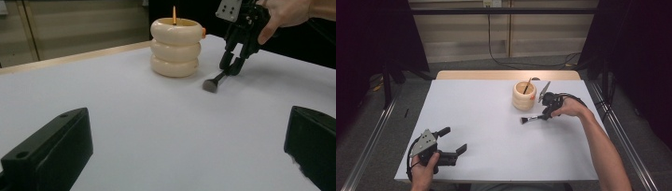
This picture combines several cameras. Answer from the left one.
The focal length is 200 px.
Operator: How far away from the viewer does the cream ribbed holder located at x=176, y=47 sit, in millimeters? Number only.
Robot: 374
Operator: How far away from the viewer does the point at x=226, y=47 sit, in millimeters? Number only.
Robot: 439
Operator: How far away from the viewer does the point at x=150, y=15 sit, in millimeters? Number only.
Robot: 1431
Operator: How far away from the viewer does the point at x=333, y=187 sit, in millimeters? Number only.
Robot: 67
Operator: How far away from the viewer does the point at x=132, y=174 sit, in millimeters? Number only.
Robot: 204
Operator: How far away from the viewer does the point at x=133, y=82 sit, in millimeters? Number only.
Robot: 377
